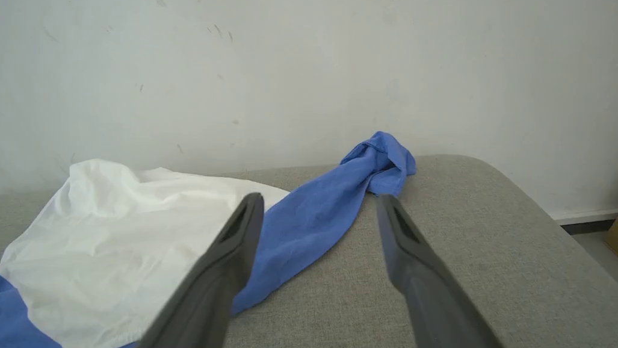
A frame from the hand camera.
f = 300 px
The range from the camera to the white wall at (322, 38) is 48.7 centimeters.
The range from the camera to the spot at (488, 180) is 43.1 centimeters.
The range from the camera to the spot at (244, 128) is 58.0 centimeters.
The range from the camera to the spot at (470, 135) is 58.4 centimeters.
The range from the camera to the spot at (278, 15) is 46.7 centimeters.
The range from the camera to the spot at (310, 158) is 61.6 centimeters.
